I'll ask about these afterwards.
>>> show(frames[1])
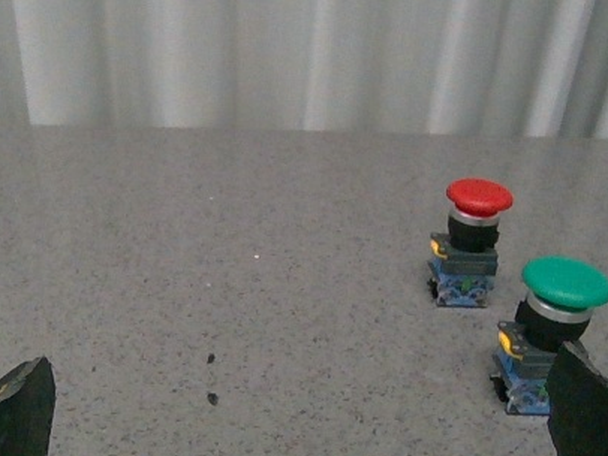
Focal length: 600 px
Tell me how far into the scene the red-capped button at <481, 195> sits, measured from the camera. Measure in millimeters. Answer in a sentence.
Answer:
That's 368 mm.
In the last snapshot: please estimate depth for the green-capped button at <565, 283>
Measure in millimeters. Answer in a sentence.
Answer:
The depth is 287 mm.
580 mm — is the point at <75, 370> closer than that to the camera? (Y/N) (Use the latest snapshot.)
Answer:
Y
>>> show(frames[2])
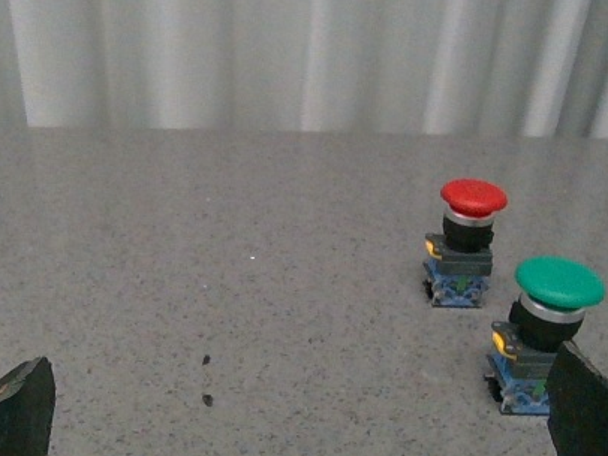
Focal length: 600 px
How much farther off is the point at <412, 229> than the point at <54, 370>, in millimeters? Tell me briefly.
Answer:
Roughly 178 mm farther from the camera.
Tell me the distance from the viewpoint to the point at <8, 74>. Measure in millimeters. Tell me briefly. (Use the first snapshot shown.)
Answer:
Roughly 661 mm.
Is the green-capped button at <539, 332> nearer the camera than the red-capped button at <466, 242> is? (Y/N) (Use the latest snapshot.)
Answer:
Y
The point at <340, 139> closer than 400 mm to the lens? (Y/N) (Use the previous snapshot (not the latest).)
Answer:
N
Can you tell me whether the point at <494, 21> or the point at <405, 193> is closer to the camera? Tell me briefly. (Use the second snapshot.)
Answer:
The point at <405, 193>, I think.
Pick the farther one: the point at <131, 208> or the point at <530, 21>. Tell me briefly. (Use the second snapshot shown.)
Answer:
The point at <530, 21>, by depth.
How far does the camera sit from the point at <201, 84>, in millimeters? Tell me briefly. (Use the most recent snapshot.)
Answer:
Maybe 673 mm.
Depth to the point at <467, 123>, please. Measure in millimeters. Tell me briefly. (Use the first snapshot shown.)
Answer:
Approximately 717 mm.
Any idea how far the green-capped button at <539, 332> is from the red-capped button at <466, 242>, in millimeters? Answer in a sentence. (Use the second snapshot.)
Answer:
That's roughly 93 mm.
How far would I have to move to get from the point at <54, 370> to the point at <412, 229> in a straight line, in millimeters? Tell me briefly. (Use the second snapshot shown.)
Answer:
~294 mm
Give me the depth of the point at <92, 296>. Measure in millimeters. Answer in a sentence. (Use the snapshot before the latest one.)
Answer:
It's roughly 373 mm from the lens.
